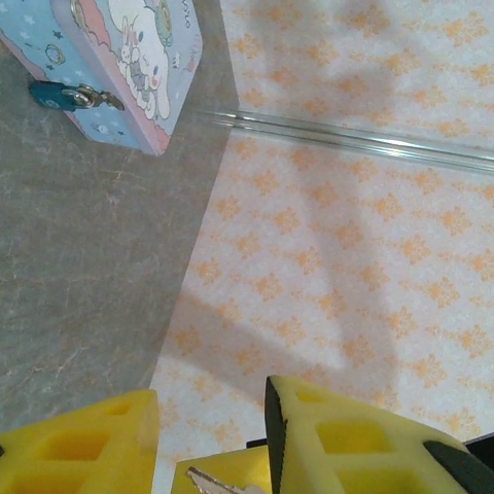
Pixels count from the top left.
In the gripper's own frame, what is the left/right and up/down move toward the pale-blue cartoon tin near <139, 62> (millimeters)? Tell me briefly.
Correction is 53 mm left and 66 mm up.
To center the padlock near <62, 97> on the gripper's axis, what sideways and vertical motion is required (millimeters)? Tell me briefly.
Move the gripper 110 mm left and 43 mm up.
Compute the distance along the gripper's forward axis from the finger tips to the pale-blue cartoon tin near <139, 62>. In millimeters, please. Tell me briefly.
The pale-blue cartoon tin near <139, 62> is 250 mm ahead.
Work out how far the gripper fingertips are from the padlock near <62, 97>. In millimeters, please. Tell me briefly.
About 270 mm straight-line.
